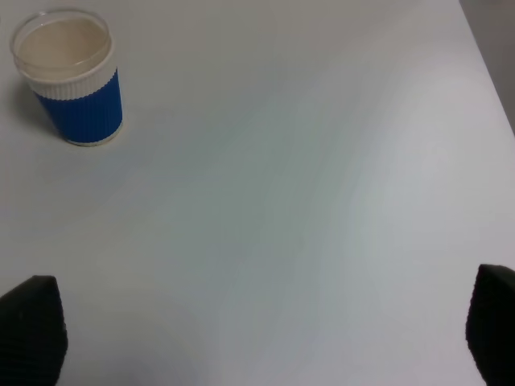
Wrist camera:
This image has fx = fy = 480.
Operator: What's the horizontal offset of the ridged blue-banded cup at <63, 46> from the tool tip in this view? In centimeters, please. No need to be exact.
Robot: Compared with the fingertips, the ridged blue-banded cup at <63, 46> sits off to the side by 15 cm left.
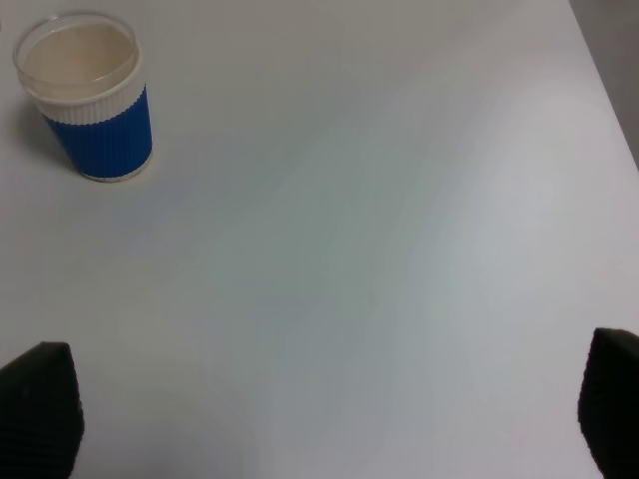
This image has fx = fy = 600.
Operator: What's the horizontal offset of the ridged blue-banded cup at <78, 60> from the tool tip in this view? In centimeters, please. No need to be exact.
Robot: Compared with the fingertips, the ridged blue-banded cup at <78, 60> sits off to the side by 15 cm left.
